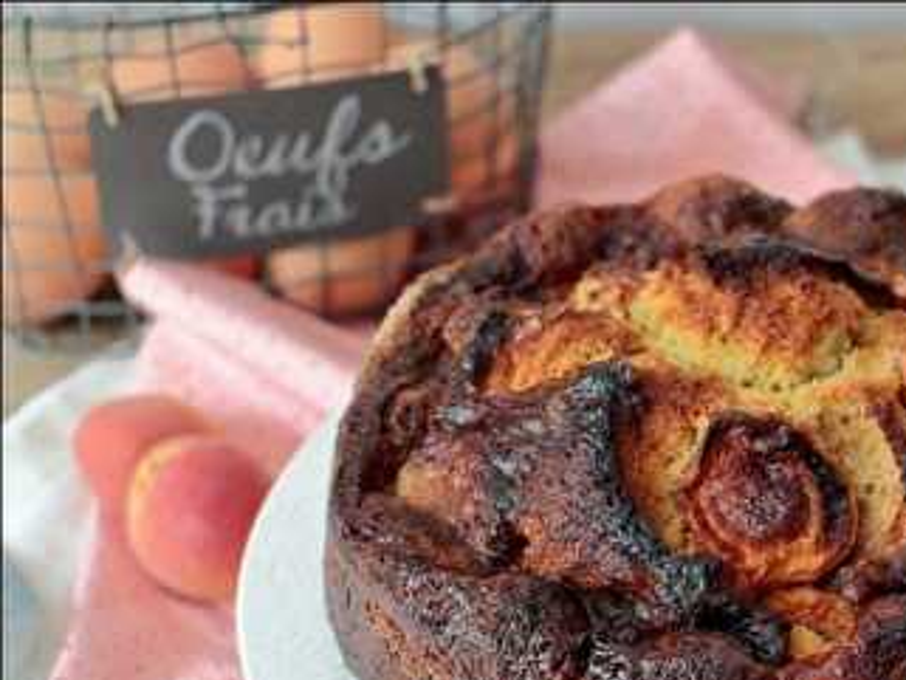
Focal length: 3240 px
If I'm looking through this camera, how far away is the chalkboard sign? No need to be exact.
99 cm
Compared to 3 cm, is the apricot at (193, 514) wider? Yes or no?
yes
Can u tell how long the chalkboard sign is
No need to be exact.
11 cm
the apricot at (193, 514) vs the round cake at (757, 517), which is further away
the apricot
